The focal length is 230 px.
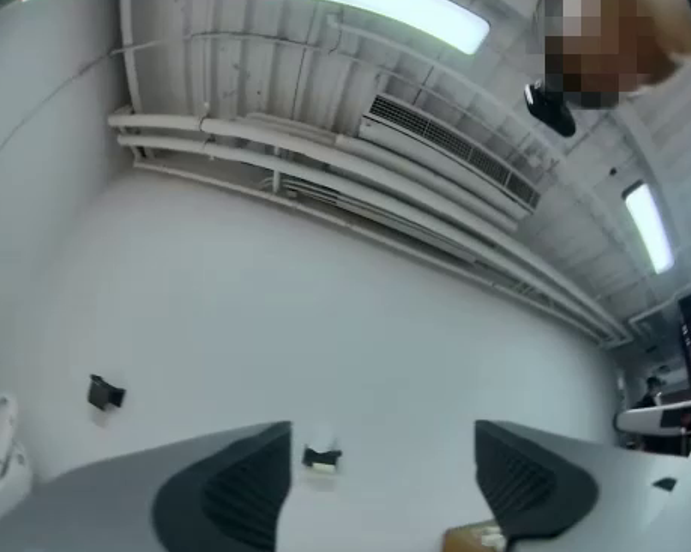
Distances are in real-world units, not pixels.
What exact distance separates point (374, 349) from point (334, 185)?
990 mm

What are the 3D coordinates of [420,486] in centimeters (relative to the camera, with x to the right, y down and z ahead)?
(36.3, 111.8, 84.3)

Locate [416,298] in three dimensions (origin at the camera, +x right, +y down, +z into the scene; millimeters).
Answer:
(477, 147, 1476)

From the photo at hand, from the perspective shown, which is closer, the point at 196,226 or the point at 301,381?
the point at 301,381

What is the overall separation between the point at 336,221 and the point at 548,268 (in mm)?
1643

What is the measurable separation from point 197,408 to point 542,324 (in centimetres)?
281.7

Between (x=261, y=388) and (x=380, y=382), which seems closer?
(x=261, y=388)

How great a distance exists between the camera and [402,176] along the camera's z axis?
124.5cm

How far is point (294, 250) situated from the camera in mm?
1441

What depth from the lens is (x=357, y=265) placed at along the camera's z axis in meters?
1.496

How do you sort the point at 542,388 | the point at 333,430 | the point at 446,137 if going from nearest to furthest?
the point at 333,430 → the point at 446,137 → the point at 542,388

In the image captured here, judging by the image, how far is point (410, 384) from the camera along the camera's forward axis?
1.151m

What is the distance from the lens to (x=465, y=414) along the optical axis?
1110 millimetres

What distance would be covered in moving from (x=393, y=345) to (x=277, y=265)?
83.2 cm

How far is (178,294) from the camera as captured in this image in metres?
1.128

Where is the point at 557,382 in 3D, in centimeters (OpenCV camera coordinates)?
(198.6, 95.6, 140.7)

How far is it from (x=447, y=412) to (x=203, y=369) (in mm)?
1356

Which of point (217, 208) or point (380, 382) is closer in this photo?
point (380, 382)

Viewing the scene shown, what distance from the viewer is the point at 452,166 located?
1.186 meters

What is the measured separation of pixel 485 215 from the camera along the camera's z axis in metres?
1.313

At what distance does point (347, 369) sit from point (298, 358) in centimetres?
25.7

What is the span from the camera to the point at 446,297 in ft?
5.083

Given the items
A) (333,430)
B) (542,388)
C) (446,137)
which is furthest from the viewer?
(542,388)
